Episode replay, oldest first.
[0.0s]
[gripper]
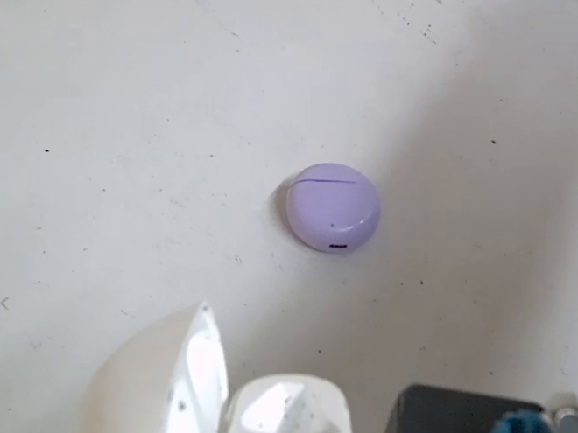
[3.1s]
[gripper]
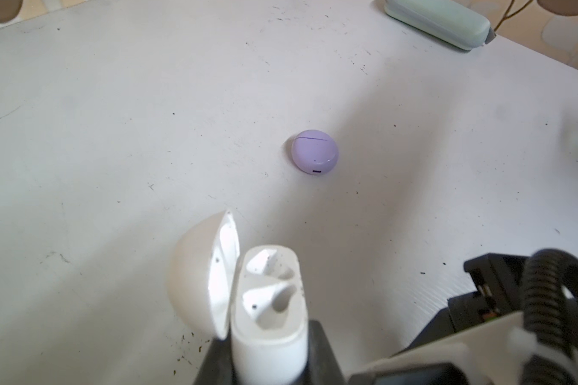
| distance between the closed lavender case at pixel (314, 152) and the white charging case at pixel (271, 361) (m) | 0.233 |
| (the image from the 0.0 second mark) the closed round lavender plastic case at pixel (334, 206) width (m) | 0.051 |
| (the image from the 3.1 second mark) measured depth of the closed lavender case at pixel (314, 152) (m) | 0.288 |
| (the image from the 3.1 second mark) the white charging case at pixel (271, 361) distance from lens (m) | 0.068 |
